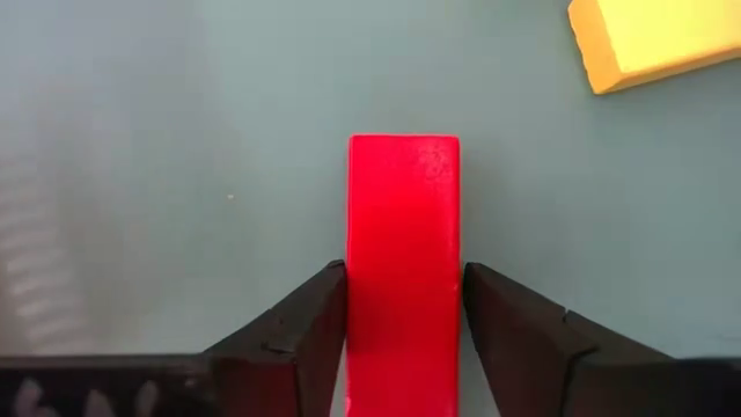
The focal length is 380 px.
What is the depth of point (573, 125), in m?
0.106
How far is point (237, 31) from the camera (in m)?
0.110
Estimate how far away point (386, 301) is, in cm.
9.0
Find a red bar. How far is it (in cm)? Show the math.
Position in the image: (402, 167)
Opposite edges: (348, 275), (458, 276)
Apparent size = sqrt((458 - 348)^2 + (276 - 275)^2) = 110 px
Physical size ≈ 2.6 cm
Distance = focal length * physical size / apparent size = 380 * 2.6 / 110 = 9.0 cm
